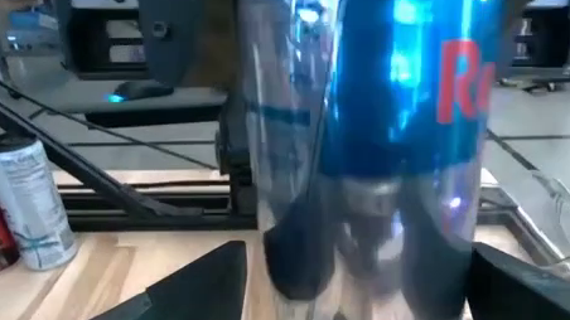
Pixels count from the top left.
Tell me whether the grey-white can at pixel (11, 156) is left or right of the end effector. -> Left.
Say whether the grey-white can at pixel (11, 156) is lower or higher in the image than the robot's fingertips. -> Higher.
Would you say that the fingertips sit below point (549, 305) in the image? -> No.
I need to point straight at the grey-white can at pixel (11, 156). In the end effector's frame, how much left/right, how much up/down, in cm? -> Left 32.3cm, down 5.7cm.
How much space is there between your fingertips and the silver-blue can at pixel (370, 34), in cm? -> Around 6.0cm.
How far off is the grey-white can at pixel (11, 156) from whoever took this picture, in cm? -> Around 41.3cm.
